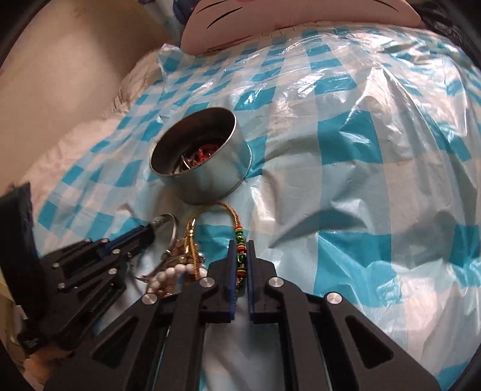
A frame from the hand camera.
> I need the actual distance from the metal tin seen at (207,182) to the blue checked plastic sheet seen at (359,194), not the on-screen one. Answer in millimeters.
123 mm
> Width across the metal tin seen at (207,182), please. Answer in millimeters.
81 mm
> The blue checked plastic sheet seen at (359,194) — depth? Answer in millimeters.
113 mm
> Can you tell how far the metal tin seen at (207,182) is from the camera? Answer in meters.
0.159 m
